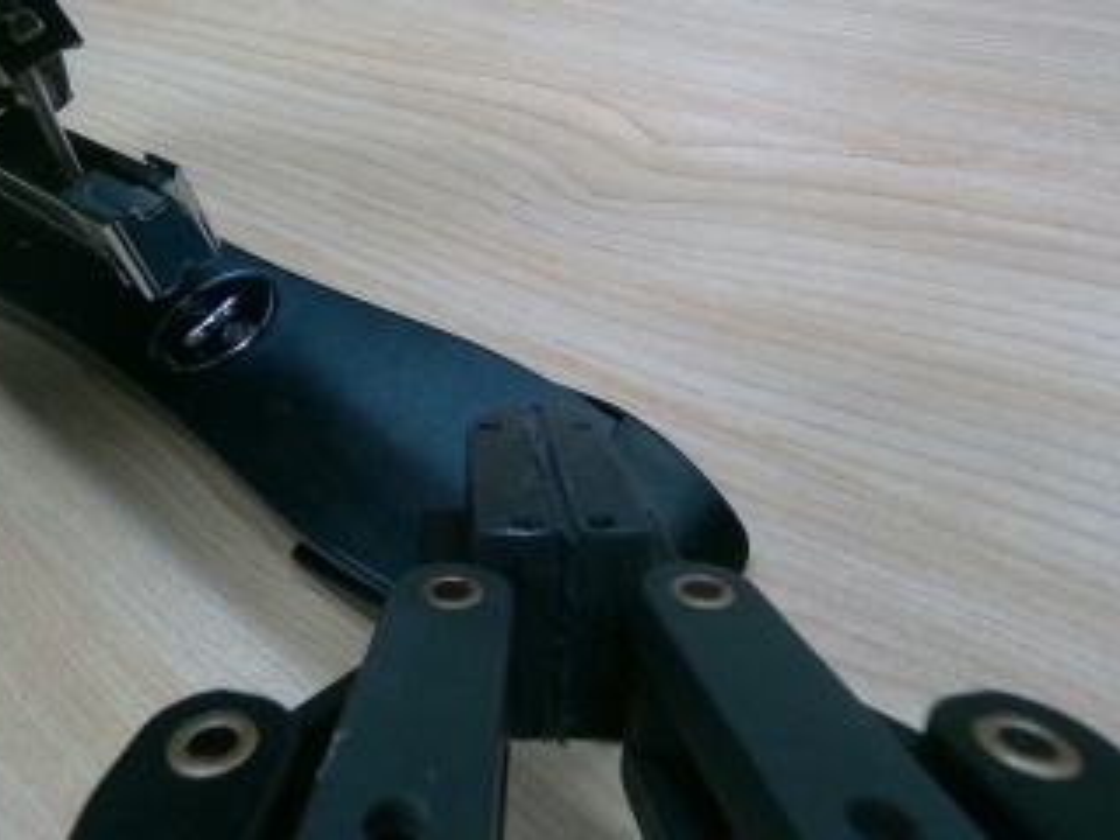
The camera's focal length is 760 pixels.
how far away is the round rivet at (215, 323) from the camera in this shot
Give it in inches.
~6.0 in
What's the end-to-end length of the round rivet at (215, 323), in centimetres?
~2.7 cm
